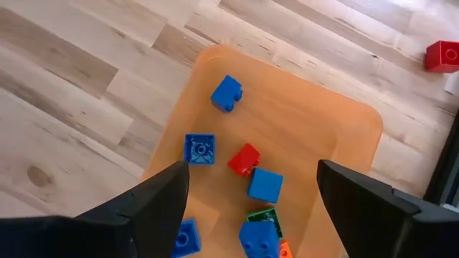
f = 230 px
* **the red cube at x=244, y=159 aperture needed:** 0.9 inches
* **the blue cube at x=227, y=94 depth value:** 9.9 inches
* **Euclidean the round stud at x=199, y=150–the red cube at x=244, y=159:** 1.9 inches
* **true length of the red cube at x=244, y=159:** 1.3 inches
